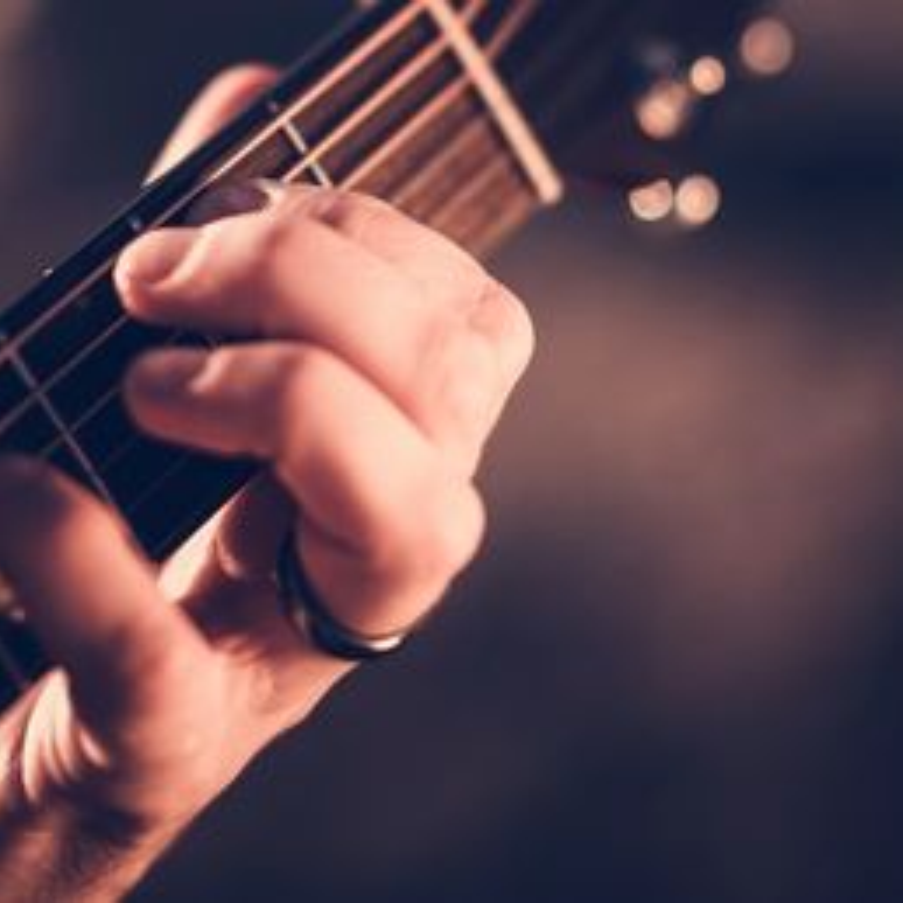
1. What's the camera depth reading for the black ring in centimeters?
26.6 centimetres
